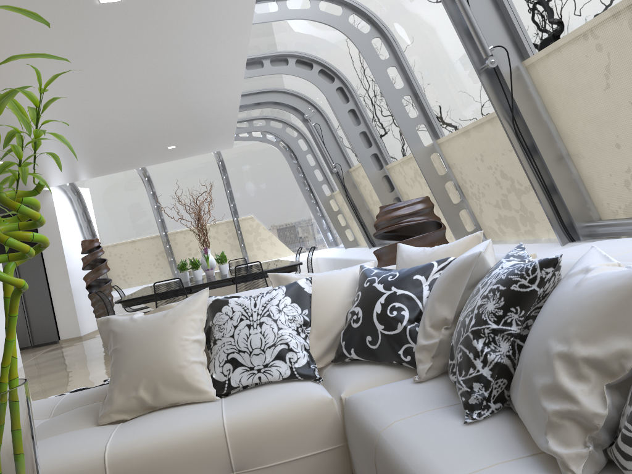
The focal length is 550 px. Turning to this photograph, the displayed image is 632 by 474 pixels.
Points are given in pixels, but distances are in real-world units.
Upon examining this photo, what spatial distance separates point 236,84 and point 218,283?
2.62 meters

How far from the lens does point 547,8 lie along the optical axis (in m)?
3.14

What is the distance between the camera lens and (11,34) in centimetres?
382

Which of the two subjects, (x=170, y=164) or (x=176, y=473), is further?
(x=170, y=164)

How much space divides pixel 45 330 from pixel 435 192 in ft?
28.2

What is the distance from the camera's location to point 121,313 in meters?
11.4

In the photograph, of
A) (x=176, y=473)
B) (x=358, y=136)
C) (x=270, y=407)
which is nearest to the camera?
(x=176, y=473)

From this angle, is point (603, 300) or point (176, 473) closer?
point (603, 300)

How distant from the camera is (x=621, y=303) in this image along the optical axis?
1.23 meters

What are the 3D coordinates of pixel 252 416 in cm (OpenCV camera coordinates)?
(-26, 72, 220)

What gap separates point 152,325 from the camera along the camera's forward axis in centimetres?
257

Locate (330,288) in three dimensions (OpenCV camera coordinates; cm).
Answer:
(7, 27, 282)

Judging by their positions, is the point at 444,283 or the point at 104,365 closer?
the point at 444,283

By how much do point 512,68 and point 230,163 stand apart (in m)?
8.24

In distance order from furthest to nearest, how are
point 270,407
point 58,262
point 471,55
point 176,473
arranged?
point 58,262
point 471,55
point 270,407
point 176,473

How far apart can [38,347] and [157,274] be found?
265 cm

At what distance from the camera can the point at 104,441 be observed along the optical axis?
2.19m

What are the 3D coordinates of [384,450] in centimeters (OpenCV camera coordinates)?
(21, 66, 168)

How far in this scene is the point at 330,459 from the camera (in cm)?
221

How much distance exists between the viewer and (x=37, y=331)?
10509 millimetres

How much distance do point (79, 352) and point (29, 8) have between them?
6314mm

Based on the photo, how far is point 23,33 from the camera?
3.83 metres

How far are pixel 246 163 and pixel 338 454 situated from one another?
30.7ft
